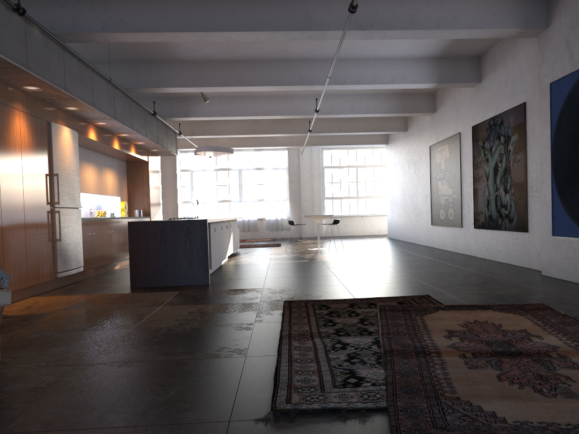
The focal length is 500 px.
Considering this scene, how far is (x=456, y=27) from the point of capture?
689cm

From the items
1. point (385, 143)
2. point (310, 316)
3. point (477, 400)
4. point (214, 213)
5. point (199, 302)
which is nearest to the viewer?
point (477, 400)

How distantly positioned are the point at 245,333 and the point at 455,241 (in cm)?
834

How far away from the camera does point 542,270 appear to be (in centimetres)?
730

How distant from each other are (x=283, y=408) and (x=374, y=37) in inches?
233

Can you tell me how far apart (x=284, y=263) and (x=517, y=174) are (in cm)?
470

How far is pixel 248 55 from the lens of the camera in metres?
9.31

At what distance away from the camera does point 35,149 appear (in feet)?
22.4

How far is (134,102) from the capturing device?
9856 millimetres

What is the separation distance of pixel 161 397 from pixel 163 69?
8032mm

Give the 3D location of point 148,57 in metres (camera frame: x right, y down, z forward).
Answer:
(-3.01, -3.15, 9.26)

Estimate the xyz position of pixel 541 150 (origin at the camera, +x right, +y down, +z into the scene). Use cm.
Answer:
(333, -111, 721)

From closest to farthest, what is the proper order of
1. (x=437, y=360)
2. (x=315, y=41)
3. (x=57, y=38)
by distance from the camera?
(x=437, y=360) < (x=57, y=38) < (x=315, y=41)

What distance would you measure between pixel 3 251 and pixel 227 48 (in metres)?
5.02

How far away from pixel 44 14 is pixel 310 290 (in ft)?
16.5

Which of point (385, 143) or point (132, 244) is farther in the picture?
point (385, 143)

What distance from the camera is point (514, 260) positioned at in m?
8.65

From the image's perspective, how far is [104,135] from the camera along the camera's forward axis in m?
9.56

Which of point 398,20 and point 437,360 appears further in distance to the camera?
point 398,20

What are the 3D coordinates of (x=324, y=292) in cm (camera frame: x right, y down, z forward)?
(17, 81, 630)

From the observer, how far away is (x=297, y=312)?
4.99 metres

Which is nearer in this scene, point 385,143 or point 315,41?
point 315,41

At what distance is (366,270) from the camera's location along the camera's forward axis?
8.53 m
